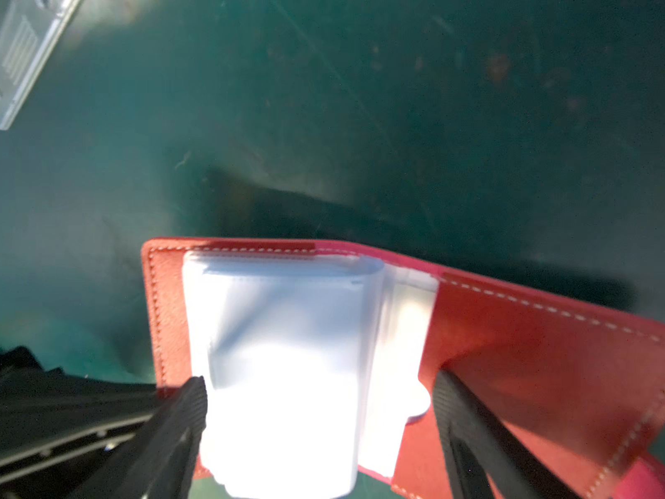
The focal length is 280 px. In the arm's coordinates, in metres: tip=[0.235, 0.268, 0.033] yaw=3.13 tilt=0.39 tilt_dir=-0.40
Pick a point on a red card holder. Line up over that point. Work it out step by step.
Red card holder: pixel (583, 375)
Where the gripper would land: (322, 400)
Error right in the picture ≈ 0.072 m
Error up in the picture ≈ 0.019 m
Picture right, in the arm's axes = (cos(yaw), sin(yaw)) = (cos(3.13), sin(3.13)) = (-1.000, 0.012)
Picture up, in the arm's axes = (-sin(yaw), cos(yaw)) = (-0.012, -1.000)
Move = error right * picture right + error up * picture up = 0.072 * (-1.000, 0.012) + 0.019 * (-0.012, -1.000) = (-0.072, -0.018) m
Target = tip + move = (0.235, 0.268) + (-0.072, -0.018) = (0.163, 0.250) m
Distance to move = sqrt((-0.072)^2 + (-0.018)^2) = 0.074 m
Lined up before the move (within 0.02 m)? 0.074 >= 0.02, so no
